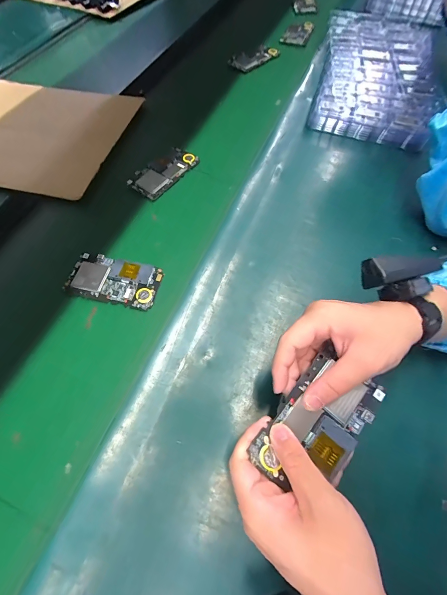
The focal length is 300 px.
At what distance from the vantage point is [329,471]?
0.252 meters

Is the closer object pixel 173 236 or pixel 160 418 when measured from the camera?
pixel 160 418

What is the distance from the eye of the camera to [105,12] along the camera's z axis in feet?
2.610

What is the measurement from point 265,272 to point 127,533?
322 mm

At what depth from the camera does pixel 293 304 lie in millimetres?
391

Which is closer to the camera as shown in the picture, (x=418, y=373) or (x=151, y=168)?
(x=418, y=373)

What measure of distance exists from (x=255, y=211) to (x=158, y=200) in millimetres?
160

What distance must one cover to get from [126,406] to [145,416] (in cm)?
2.5

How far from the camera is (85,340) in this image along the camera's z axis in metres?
0.378

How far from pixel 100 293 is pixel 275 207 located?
293 millimetres

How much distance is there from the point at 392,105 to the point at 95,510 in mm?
750

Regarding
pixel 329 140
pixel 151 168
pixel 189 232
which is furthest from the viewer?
pixel 329 140

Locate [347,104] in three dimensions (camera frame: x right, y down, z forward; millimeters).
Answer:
(224, -352, 539)

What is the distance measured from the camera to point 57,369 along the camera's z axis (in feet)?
1.179

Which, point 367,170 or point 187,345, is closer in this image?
point 187,345

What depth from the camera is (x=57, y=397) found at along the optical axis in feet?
1.114

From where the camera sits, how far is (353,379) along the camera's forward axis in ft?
0.830

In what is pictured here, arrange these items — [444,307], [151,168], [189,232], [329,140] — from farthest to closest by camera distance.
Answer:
[329,140] → [151,168] → [189,232] → [444,307]

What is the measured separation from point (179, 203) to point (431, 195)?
0.364m

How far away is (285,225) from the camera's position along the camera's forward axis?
454 mm

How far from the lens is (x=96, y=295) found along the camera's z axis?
1.279ft

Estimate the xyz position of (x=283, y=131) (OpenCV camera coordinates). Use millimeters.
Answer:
(109, -305, 539)

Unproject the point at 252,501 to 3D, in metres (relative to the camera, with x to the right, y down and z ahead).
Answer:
(0.021, 0.151, 0.224)
